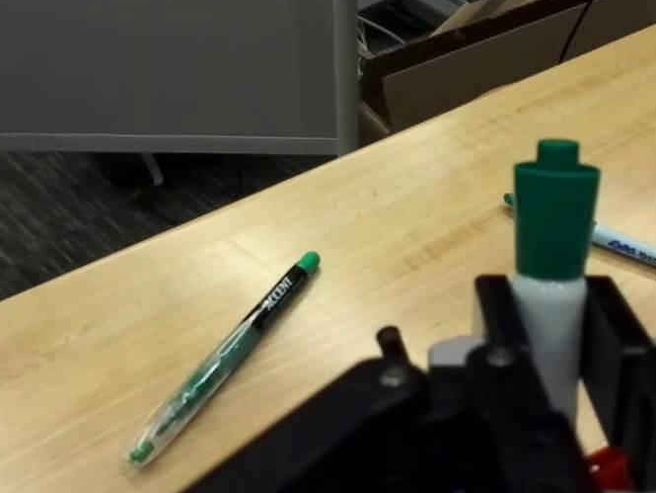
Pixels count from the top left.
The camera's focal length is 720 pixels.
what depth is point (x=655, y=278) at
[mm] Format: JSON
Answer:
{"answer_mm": 375}
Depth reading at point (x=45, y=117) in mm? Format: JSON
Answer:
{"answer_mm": 1529}
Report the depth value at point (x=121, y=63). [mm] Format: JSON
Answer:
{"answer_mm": 1447}
